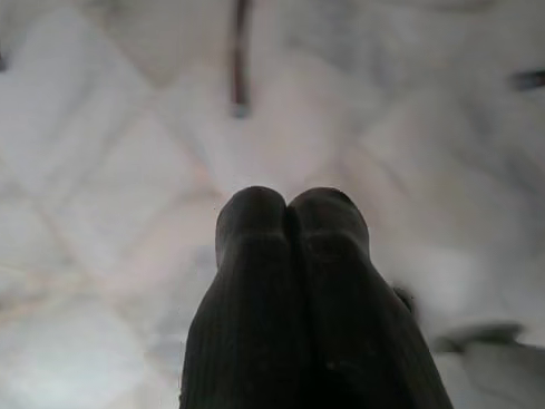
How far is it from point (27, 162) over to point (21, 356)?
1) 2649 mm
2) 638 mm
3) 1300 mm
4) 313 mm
4) 313 mm
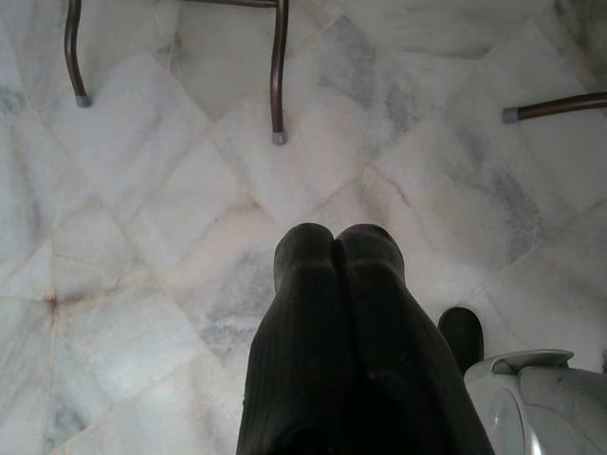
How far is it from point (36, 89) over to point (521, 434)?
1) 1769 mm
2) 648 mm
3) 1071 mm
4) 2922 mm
3) 1071 mm
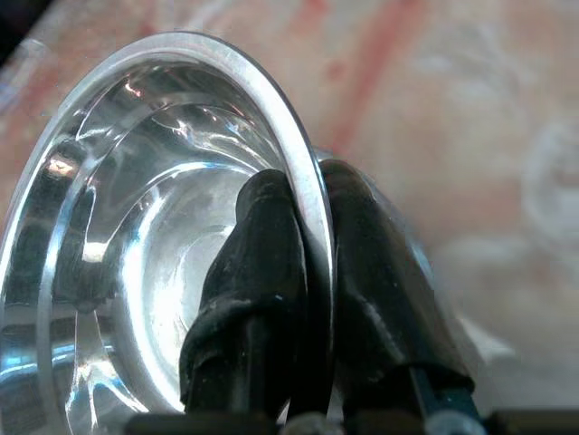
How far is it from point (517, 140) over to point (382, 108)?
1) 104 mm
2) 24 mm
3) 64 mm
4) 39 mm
3) 64 mm
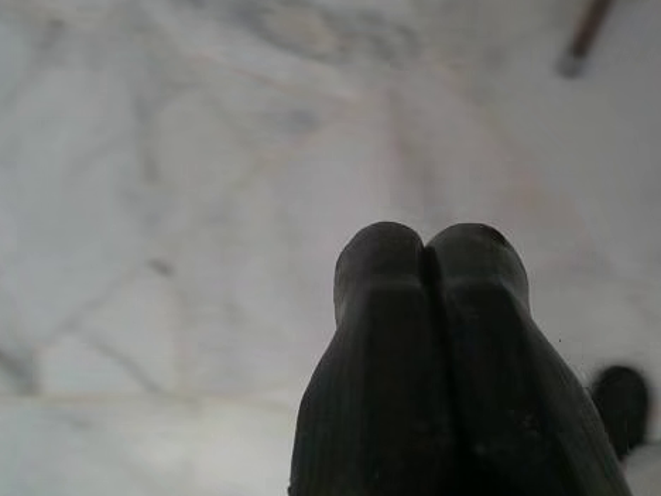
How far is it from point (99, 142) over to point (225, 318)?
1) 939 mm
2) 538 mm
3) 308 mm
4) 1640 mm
3) 308 mm
